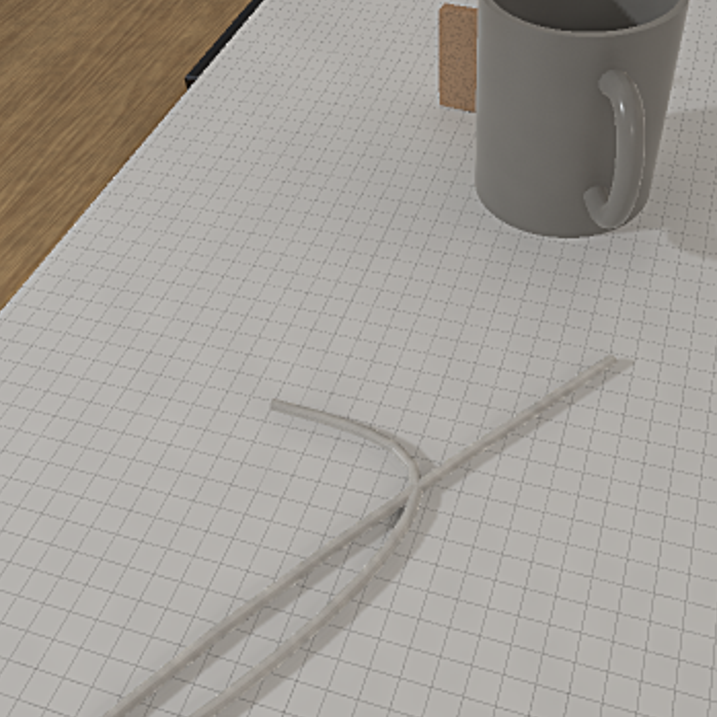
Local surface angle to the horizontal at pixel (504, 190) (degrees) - 90°
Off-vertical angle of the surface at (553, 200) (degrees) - 0°
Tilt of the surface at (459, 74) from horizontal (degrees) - 90°
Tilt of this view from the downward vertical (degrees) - 42°
